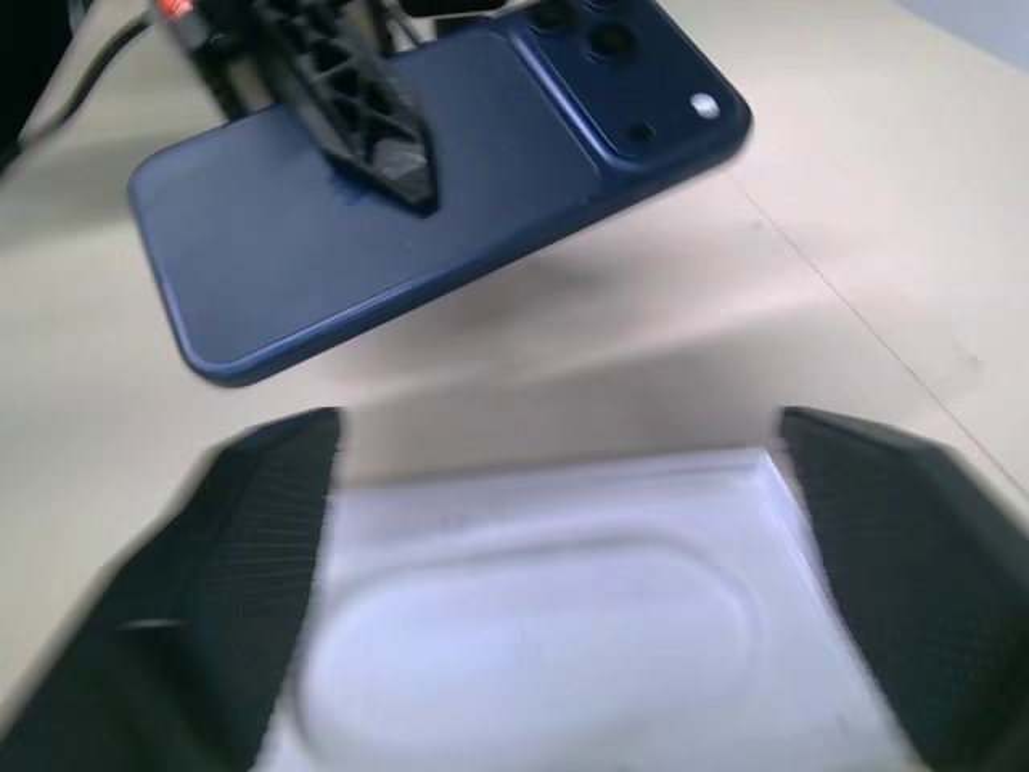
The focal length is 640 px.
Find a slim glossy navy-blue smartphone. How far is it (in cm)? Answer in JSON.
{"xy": [569, 113], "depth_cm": 15.2}
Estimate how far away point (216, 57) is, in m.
0.152
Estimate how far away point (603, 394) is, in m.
0.239
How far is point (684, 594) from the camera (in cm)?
18.2
